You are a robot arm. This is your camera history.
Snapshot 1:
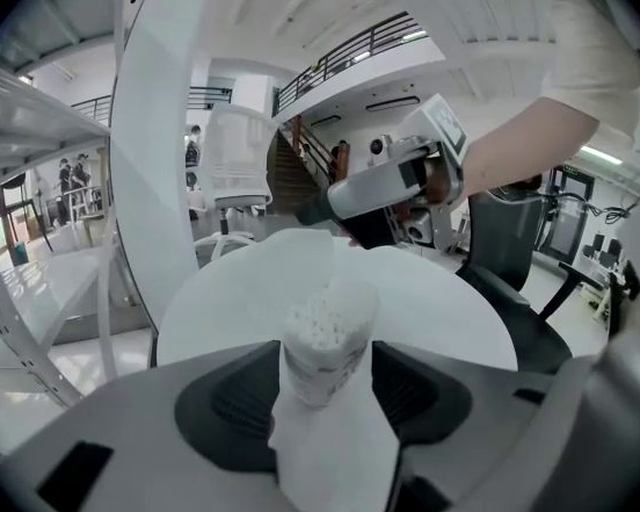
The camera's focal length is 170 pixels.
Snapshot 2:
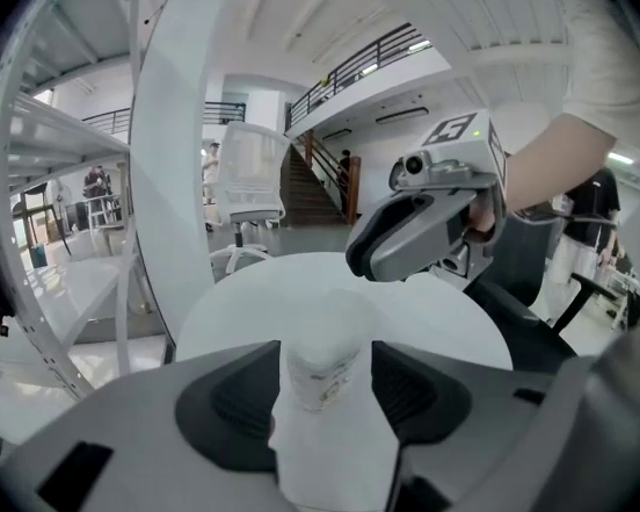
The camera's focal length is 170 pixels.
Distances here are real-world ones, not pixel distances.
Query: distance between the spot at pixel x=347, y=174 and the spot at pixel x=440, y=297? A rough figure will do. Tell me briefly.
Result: 12 feet or so.
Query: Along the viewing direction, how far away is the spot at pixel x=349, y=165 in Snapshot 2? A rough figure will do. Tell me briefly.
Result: Depth: 11 feet.
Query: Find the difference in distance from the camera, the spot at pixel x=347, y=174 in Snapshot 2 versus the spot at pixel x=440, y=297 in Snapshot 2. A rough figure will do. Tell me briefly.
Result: by 10 feet
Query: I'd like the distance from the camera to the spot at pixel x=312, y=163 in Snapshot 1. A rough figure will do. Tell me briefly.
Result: About 13 feet from the camera.
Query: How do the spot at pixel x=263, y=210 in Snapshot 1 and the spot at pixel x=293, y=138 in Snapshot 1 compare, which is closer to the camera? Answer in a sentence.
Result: The spot at pixel x=263, y=210 in Snapshot 1 is the nearer one.
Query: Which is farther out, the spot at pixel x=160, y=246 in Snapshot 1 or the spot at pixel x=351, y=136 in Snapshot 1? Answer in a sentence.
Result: The spot at pixel x=351, y=136 in Snapshot 1 is the farther one.
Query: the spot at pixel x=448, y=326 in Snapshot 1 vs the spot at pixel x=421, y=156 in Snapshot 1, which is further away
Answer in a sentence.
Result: The more distant is the spot at pixel x=448, y=326 in Snapshot 1.
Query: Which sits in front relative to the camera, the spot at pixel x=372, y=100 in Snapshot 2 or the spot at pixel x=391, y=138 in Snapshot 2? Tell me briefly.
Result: Should be the spot at pixel x=372, y=100 in Snapshot 2.
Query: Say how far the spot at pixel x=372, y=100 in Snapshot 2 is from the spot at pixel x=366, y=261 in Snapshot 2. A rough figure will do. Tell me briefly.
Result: Best guess: 13 feet.
